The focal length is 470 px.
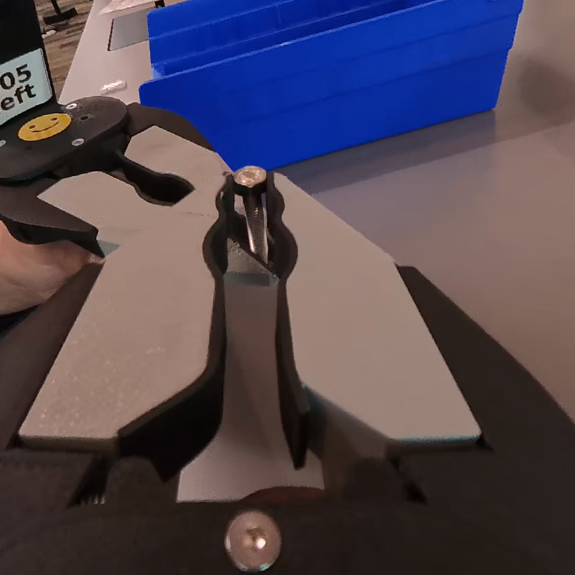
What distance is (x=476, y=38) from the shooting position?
0.324m

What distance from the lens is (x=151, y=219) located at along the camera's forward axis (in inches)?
6.35

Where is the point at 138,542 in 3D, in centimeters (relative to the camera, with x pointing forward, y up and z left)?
(5.3, -2.6, 1.6)

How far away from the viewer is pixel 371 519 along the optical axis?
0.187 ft

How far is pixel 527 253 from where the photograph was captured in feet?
0.897

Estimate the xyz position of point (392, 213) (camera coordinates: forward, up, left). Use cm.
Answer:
(31.5, 5.4, -6.9)

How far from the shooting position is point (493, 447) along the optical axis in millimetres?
70

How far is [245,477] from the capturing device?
0.705 feet

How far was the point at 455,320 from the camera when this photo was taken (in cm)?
8.7

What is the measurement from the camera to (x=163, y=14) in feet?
1.417

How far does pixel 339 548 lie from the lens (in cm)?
5.4

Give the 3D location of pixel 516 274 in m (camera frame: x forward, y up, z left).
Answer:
(0.264, 0.011, -0.122)
